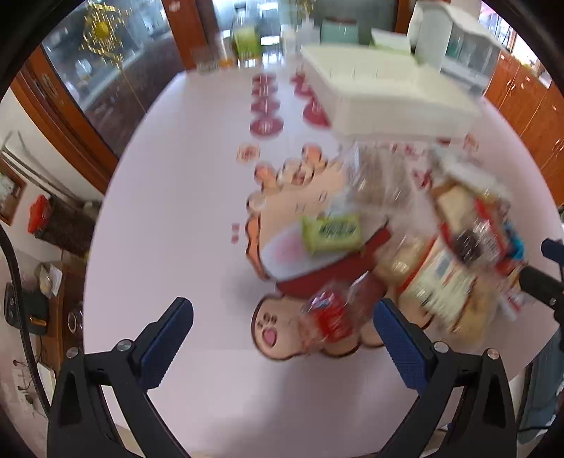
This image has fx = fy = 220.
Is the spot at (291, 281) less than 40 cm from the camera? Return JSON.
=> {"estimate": true}
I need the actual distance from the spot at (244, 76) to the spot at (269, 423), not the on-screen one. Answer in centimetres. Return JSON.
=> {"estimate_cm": 63.8}
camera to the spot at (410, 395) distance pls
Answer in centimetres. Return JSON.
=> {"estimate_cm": 15.8}
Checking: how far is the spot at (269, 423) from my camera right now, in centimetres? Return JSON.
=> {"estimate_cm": 16.3}
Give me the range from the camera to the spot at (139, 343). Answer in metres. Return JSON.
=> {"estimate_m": 0.065}
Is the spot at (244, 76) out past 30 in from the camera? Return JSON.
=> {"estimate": false}
